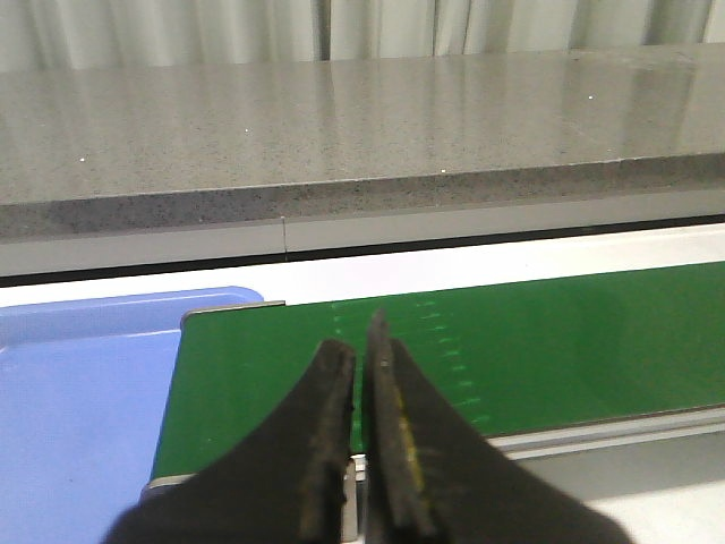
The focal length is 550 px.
Question: What depth would a depth sensor at the camera report for the point at (x=79, y=453) (millimeters)? Leave out the unit.
Answer: 395

Question: Please tell me the depth of the blue tray near (x=68, y=396) as seen from the camera. Report lengths in millimeters. Leave out the unit.
Answer: 444

Question: How far does the camera sit from the point at (x=41, y=251) (millimeters)? Leave out the unit.
Answer: 580

Question: How far away from the viewer does the point at (x=680, y=448) sit (millimeters)? Leave out the unit.
Answer: 382

Question: Depth reading at the point at (x=162, y=389) (millimeters)? Leave out the unit.
Answer: 448

Question: Can you tell how far the point at (x=461, y=299) is from the camera (millimeters)? Leave out the unit.
Answer: 437

